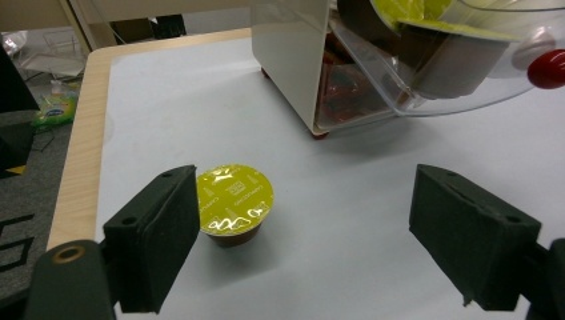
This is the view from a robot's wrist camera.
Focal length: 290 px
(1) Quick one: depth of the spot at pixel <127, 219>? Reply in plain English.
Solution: It's 2.6 inches away.
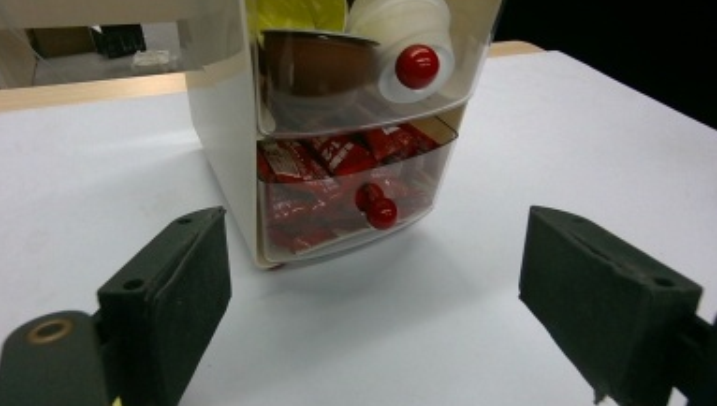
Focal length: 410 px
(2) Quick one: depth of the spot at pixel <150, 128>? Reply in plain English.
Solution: It's 13.6 inches away.
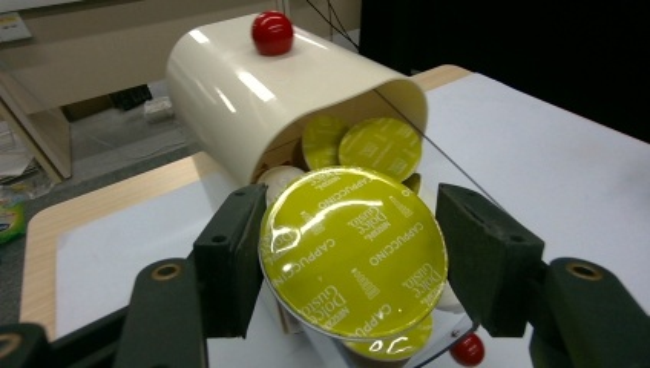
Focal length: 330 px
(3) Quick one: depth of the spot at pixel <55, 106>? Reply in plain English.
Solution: It's 51.9 inches away.
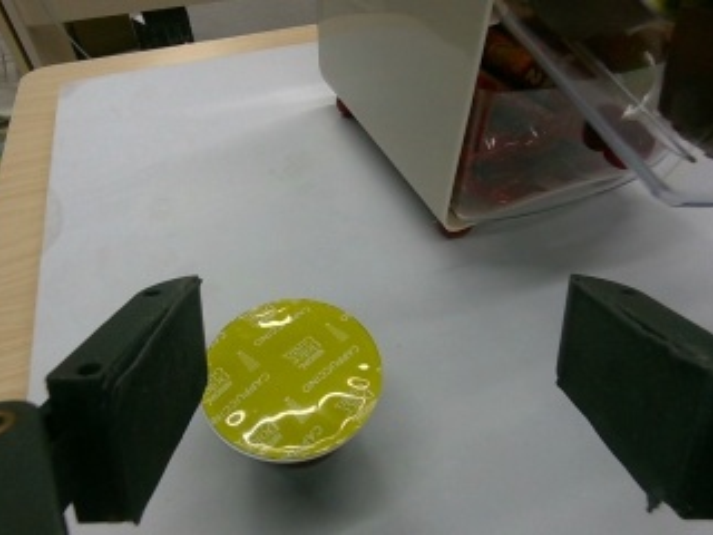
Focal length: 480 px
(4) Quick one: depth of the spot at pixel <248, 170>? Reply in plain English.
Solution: It's 10.5 inches away.
